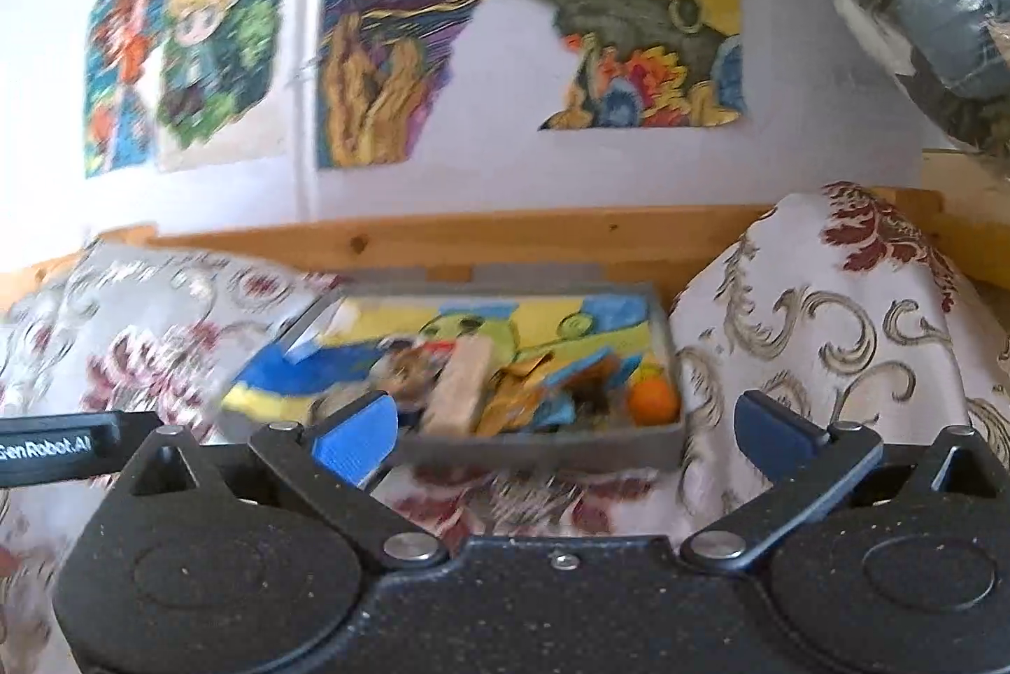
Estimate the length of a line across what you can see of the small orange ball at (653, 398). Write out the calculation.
Real size ≈ 3.5 cm
Endpoints: (627, 398), (679, 398)
Apparent size = 679 − 627 = 52 px
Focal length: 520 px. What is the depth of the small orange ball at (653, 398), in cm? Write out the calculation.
Depth = focal length × real size ÷ apparent size = 520 × 3.5 ÷ 52 = 35.0 cm
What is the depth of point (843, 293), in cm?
32.1
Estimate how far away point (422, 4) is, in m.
0.572
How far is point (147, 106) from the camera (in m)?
0.608
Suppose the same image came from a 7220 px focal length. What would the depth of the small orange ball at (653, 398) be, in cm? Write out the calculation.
Depth = focal length × real size ÷ apparent size = 7220 × 3.5 ÷ 52 = 486.0 cm
